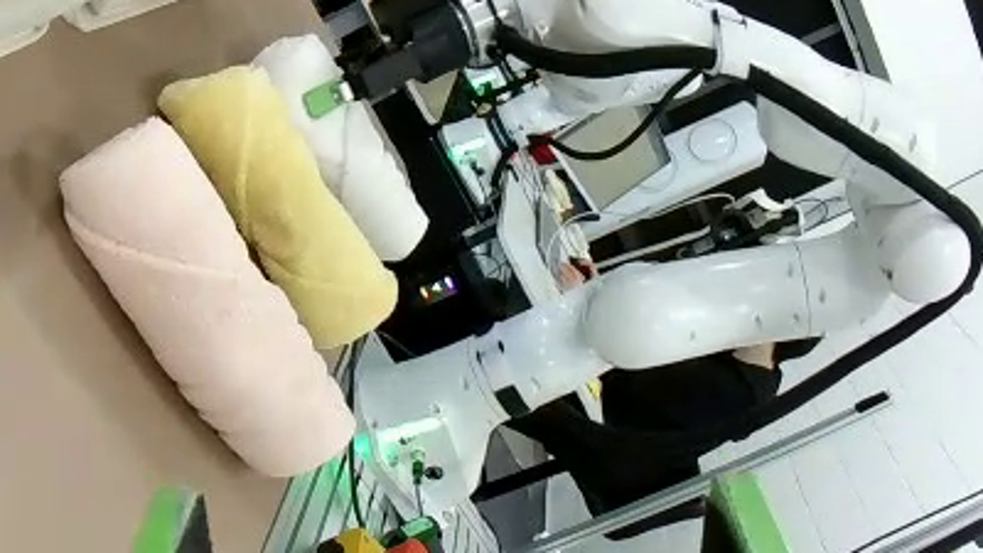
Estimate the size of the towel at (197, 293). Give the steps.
Physical size ≈ 21.2 cm
Opposite edges: (100, 147), (314, 468)
Apparent size = √((314 - 100)² + (468 - 147)²) = 386 px
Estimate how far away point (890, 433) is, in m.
3.169
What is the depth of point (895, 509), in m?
2.860
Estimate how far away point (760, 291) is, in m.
0.877
